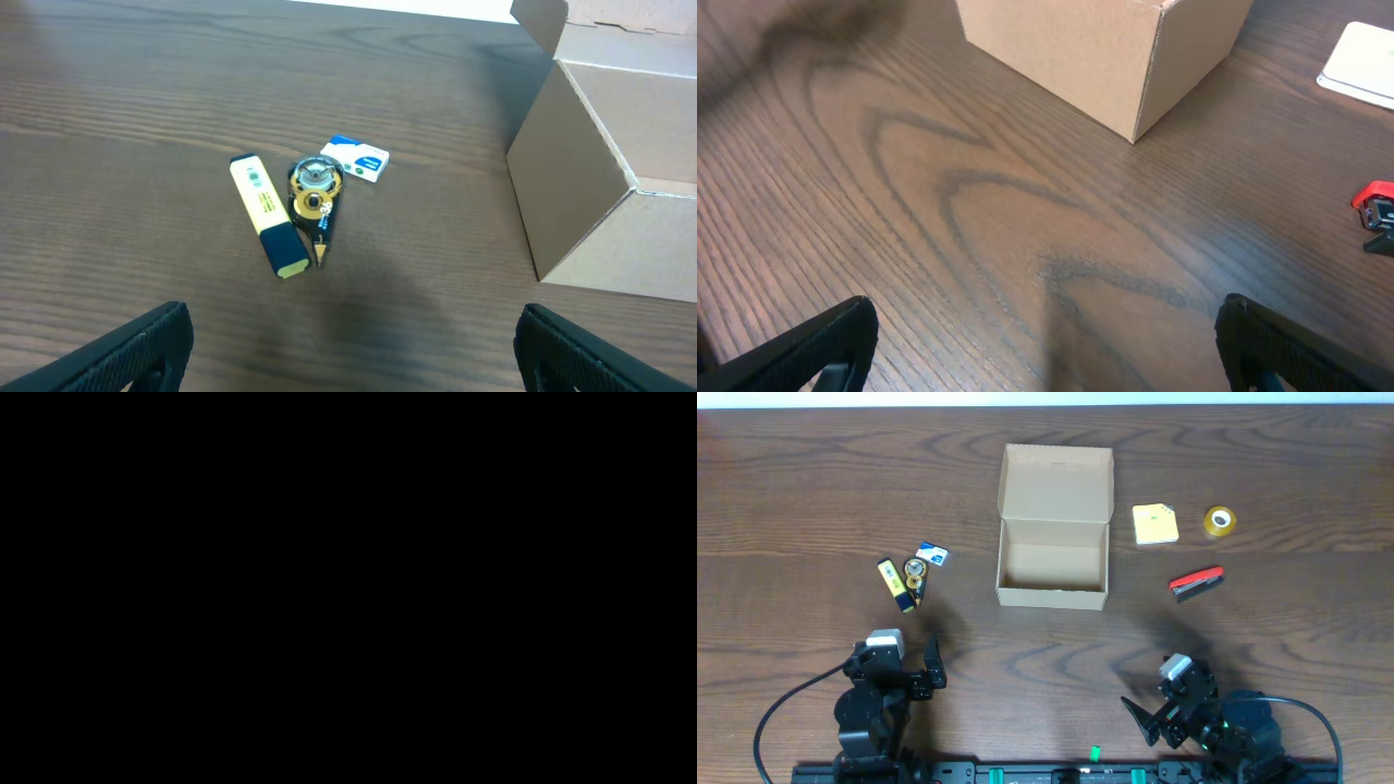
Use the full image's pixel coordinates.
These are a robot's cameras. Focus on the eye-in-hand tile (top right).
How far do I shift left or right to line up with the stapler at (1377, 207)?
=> 187 millimetres right
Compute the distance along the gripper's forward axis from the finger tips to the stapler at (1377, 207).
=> Approximately 105 millimetres
